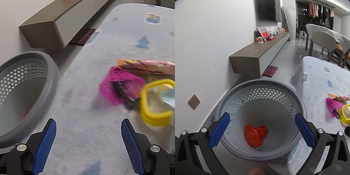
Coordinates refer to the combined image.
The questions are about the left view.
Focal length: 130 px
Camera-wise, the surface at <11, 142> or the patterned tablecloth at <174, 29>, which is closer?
surface at <11, 142>
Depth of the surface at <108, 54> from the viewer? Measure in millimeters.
287
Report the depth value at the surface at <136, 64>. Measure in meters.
0.211
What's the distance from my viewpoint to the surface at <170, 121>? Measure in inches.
6.0
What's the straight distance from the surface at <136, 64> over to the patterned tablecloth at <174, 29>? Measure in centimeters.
23.3
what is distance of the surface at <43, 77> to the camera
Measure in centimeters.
39.2
